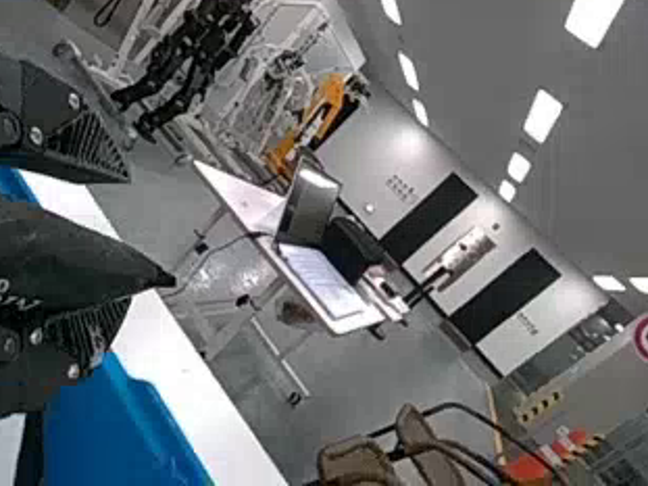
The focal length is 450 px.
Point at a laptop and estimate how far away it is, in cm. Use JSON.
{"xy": [313, 195], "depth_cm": 126.8}
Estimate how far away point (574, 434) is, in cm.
389.0
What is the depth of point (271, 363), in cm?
231.8
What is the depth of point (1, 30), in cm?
293.6
